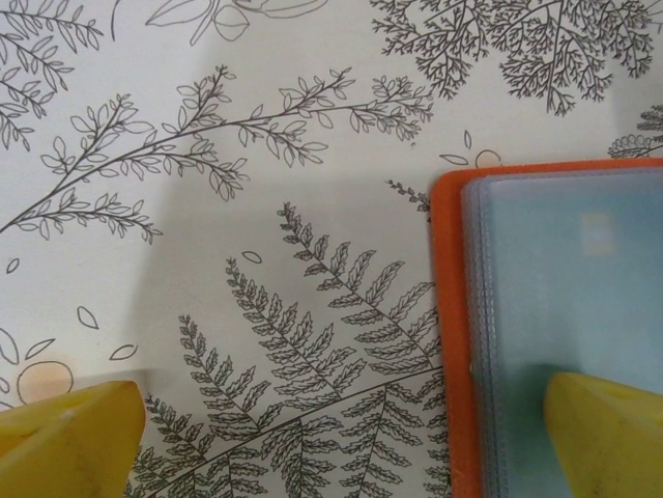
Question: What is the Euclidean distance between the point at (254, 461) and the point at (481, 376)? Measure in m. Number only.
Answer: 0.060

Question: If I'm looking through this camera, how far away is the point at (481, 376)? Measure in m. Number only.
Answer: 0.100

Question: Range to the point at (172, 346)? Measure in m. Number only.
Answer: 0.100

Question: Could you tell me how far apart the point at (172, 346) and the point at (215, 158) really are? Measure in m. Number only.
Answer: 0.049

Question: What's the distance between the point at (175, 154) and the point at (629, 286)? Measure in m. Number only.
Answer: 0.118

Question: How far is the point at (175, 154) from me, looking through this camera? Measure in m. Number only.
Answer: 0.103

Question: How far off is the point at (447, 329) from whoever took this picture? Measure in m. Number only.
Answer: 0.104

